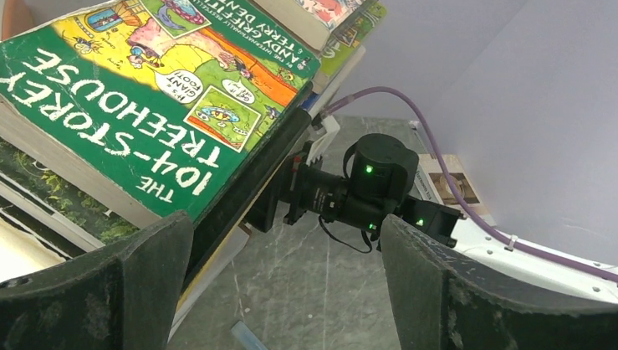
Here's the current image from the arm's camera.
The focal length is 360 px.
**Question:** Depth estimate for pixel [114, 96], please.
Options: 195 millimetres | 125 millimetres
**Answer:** 195 millimetres

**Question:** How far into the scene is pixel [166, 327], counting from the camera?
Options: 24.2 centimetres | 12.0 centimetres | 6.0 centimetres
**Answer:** 12.0 centimetres

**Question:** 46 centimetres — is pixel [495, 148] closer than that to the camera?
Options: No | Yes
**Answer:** No

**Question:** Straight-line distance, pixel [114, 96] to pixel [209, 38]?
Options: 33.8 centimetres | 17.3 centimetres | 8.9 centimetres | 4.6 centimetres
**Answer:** 8.9 centimetres

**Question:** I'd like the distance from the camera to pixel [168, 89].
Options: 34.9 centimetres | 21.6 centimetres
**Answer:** 21.6 centimetres

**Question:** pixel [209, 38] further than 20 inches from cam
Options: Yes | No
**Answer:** No

